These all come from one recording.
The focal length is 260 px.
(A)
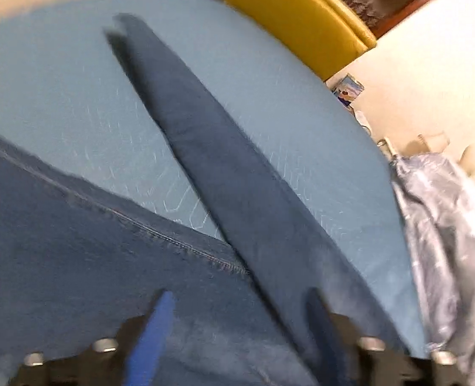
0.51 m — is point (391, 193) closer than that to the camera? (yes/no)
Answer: No.
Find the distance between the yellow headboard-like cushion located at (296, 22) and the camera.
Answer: Around 1.222 m.
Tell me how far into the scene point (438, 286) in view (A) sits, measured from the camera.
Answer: Around 0.675 m.
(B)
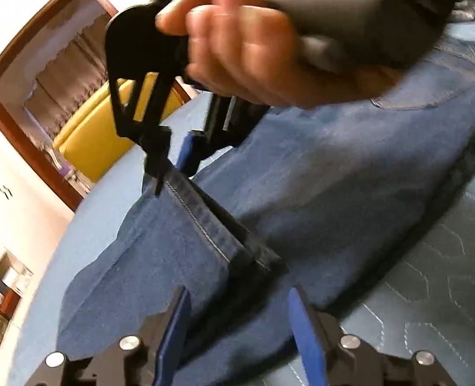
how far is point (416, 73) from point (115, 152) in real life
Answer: Around 1.732 m.
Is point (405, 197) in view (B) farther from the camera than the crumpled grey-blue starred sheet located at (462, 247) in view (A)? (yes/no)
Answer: No.
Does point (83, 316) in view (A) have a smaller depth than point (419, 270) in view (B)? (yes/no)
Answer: No.
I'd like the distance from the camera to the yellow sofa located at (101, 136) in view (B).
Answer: Around 1.534 m.
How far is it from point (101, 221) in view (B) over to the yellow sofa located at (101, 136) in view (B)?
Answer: Around 1.122 m.
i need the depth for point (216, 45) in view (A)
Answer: Around 0.670 m.
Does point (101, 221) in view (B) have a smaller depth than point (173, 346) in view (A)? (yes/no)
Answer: No.
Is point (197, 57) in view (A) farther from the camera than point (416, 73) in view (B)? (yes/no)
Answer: Yes.
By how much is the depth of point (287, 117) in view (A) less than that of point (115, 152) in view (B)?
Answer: 0.963 m.
